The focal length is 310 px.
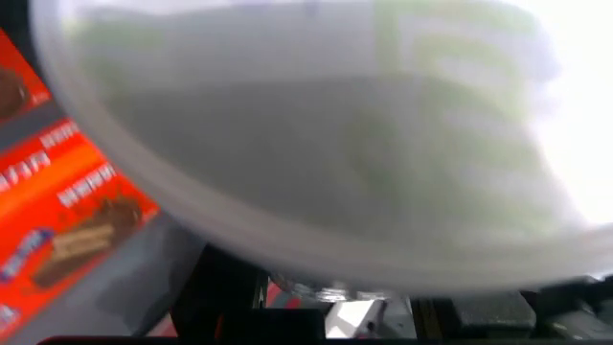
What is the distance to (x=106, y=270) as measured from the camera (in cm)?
24.5

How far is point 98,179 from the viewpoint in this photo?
0.199 meters

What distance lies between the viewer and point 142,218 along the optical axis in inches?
10.38

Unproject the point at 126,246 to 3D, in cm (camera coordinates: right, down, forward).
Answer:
(-14.6, 6.3, 25.7)

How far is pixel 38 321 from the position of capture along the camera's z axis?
22.1 centimetres

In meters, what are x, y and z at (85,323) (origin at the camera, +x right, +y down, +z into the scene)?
(-0.158, 0.111, 0.225)

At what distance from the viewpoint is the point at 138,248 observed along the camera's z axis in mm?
258

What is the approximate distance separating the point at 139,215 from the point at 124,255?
1.33 inches

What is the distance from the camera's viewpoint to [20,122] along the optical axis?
306mm

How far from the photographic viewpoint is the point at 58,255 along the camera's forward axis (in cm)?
20.9

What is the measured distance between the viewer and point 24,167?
174 mm

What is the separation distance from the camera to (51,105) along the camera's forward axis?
32.1cm

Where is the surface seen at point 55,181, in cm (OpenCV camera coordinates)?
(-14.1, 0.7, 17.7)
